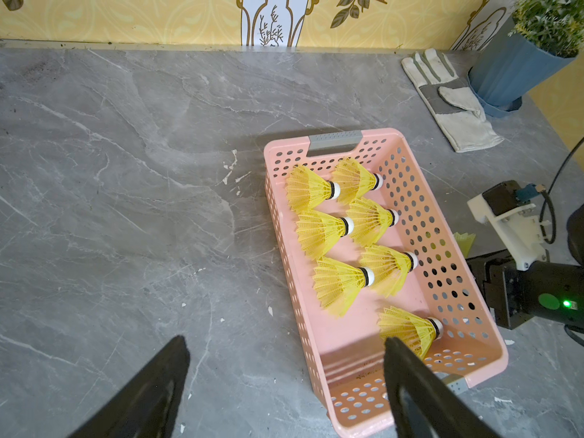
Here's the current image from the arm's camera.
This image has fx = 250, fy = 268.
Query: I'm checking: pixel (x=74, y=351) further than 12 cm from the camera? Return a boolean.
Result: true
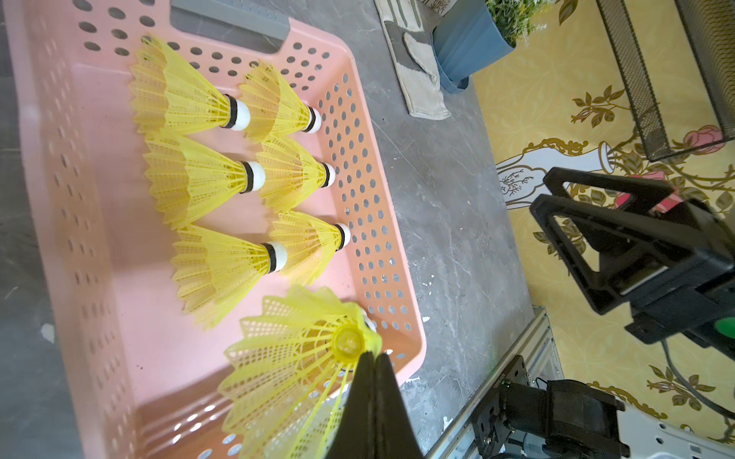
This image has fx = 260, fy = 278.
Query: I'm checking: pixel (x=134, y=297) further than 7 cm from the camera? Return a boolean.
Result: true
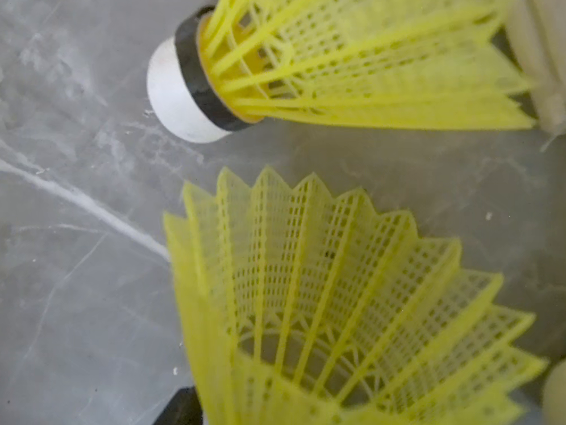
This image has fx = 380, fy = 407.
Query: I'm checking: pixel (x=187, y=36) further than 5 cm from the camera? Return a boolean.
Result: true
